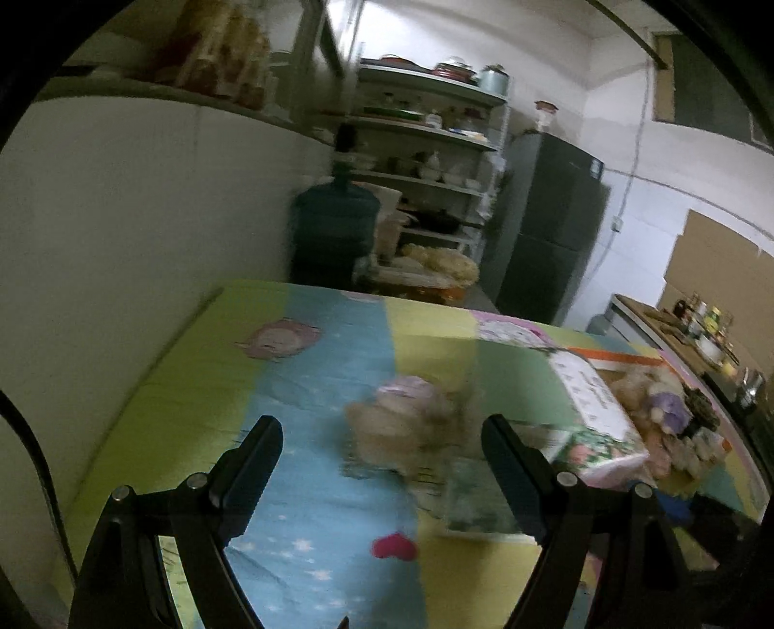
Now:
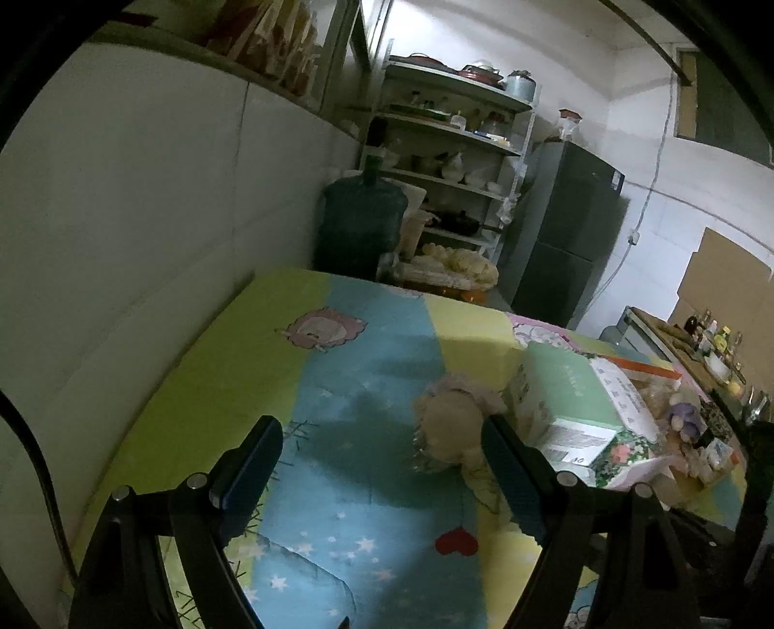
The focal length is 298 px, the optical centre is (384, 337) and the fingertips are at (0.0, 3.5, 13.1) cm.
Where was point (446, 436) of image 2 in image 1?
[389, 440]
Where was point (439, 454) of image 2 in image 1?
[380, 458]
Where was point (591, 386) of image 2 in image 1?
[549, 383]
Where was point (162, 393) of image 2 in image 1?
[135, 406]
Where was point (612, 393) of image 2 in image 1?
[572, 389]
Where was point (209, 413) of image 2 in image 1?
[174, 424]
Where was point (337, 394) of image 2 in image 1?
[288, 402]
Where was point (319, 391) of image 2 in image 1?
[270, 399]
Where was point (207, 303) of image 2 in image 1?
[174, 320]
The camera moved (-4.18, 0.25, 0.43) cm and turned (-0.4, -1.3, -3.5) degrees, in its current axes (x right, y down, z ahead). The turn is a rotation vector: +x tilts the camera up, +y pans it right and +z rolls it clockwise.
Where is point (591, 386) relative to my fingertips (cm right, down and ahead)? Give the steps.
In image 1: (549, 383)
Lens distortion: too large to triangulate
Depth: about 18.6 cm
Right of the camera: about 16.0 cm
Down from the camera: about 3.8 cm
Offset = (right, down, depth) - fingertips = (16.0, 3.8, 18.6) - (0.0, 3.5, 13.1) = (16.0, 0.3, 5.5) cm
Between the fingers? no
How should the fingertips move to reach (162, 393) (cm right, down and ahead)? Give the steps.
In image 1: (135, 406)
Lens distortion: too large to triangulate
Depth: about 18.7 cm
Right of the camera: about -17.8 cm
Down from the camera: about 4.4 cm
Offset = (right, down, depth) - fingertips = (-17.8, 4.4, 18.7) - (0.0, 3.5, 13.1) = (-17.8, 0.9, 5.6) cm
Between the fingers? no
